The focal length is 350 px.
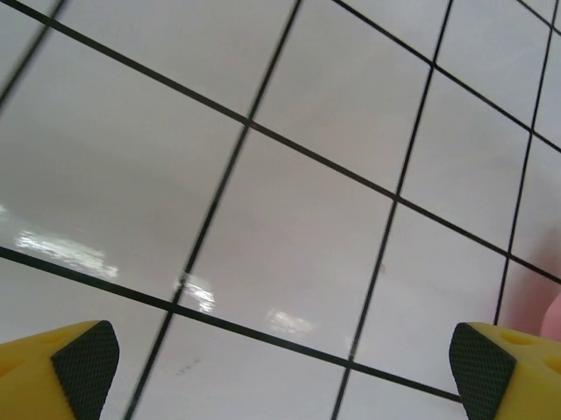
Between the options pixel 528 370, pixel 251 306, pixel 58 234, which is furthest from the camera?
pixel 251 306

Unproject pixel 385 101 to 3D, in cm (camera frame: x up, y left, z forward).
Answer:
(6.9, -6.6, 21.5)

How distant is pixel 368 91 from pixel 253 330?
0.154 meters

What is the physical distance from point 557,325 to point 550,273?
0.037m

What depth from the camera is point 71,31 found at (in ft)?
0.519

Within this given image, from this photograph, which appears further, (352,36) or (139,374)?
(352,36)

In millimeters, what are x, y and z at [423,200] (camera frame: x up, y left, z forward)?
(7, -91, 217)

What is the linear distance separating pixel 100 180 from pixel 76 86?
4.5 centimetres

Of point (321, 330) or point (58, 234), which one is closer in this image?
point (58, 234)

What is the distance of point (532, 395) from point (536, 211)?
0.785ft

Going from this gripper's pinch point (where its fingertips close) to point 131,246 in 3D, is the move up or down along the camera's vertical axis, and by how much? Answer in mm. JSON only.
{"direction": "up", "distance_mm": 19}

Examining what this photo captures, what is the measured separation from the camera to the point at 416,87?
8.90 inches

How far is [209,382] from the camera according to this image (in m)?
0.162

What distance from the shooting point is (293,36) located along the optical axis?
198mm

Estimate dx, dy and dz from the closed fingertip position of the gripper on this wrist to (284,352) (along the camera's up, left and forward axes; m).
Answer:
(-0.037, -0.001, 0.082)

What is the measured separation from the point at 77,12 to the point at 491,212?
0.269 m

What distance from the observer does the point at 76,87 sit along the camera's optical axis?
0.513ft

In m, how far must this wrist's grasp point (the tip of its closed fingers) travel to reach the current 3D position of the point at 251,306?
0.081

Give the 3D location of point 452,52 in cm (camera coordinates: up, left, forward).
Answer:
(11.2, -12.2, 24.1)

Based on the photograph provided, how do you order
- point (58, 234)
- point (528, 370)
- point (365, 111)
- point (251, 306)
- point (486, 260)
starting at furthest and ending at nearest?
point (486, 260) → point (365, 111) → point (251, 306) → point (58, 234) → point (528, 370)

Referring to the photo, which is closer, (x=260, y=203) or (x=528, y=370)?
(x=528, y=370)

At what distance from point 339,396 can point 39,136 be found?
19.3cm

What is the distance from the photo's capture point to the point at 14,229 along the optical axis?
14.2 centimetres

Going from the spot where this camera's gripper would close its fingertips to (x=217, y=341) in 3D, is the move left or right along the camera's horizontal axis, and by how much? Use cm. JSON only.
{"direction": "left", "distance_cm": 3.1}

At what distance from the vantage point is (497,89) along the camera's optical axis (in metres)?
0.253

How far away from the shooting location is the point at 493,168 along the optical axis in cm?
24.2

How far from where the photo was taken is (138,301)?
15.5 centimetres
